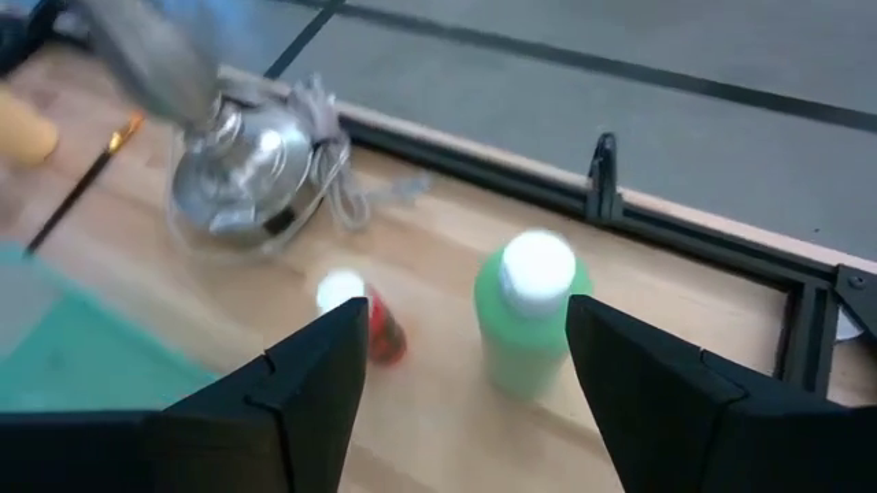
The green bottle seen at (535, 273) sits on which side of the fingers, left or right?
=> right
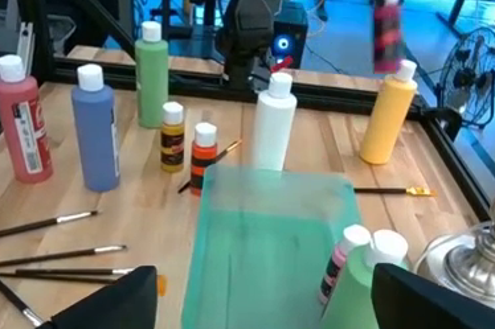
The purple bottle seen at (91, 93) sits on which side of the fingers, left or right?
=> left
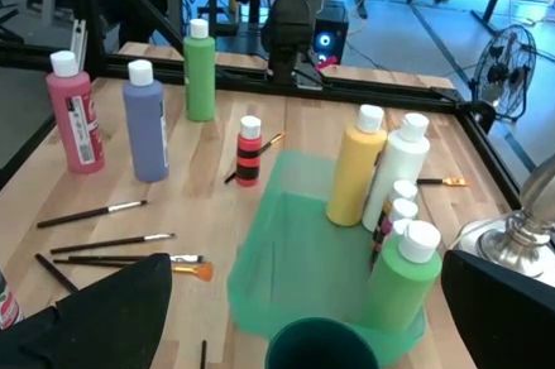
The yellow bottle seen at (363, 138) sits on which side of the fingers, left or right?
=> right
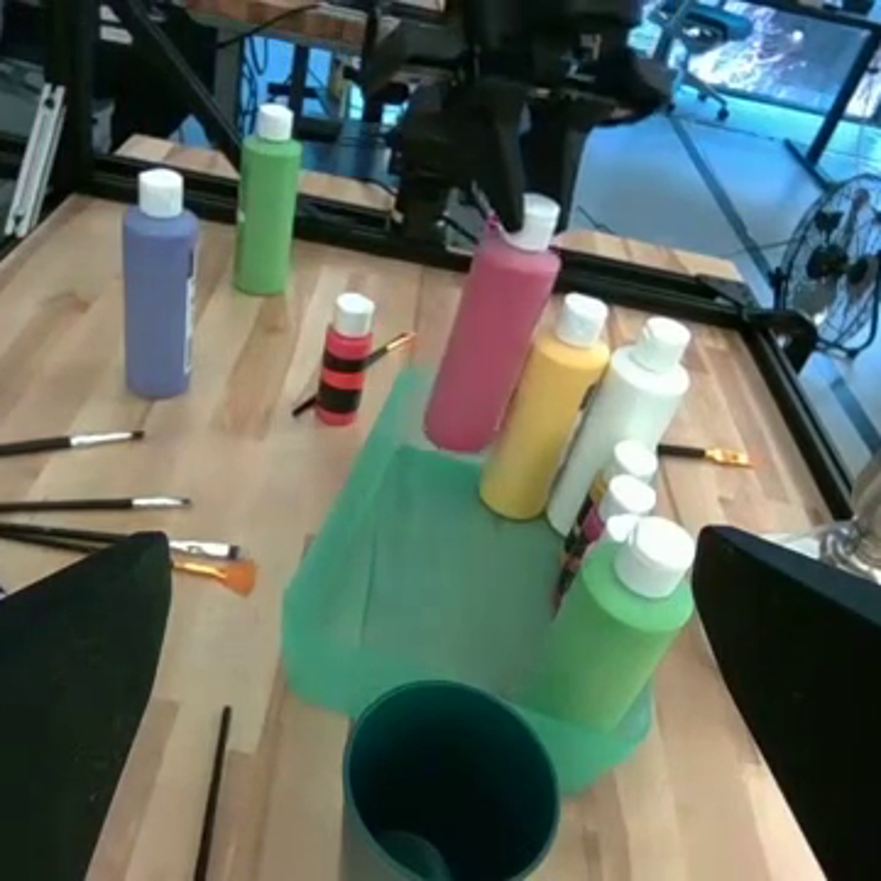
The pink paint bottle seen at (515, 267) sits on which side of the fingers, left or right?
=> right
